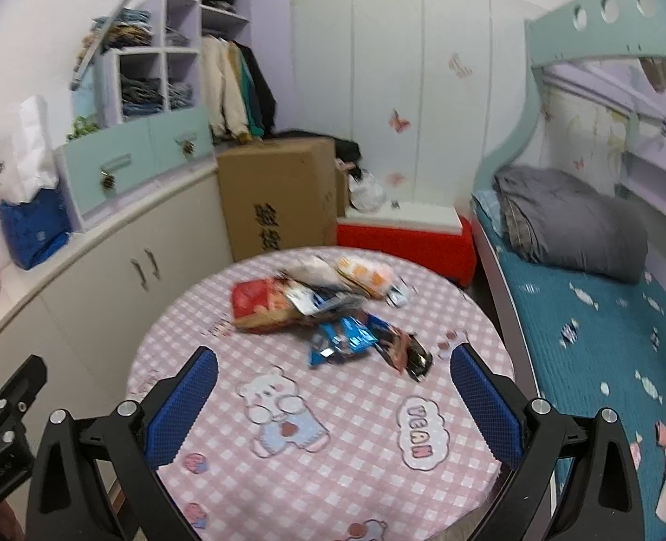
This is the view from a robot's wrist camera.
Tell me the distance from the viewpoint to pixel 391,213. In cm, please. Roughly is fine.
Around 155 cm
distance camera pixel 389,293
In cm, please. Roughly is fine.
Around 48 cm
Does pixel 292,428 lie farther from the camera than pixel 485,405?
Yes
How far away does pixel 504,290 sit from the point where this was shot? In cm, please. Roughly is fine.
Around 98 cm
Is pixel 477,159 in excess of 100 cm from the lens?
Yes
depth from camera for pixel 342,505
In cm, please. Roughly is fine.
Around 21 cm
